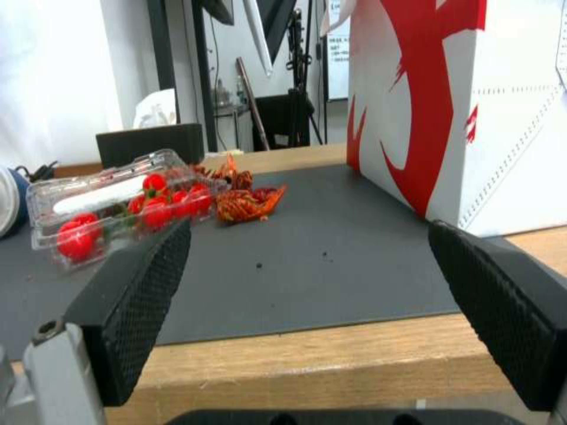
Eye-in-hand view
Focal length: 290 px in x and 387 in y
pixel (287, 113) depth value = 264 cm.
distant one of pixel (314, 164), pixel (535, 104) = Pixel (314, 164).
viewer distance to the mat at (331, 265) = 25 cm.
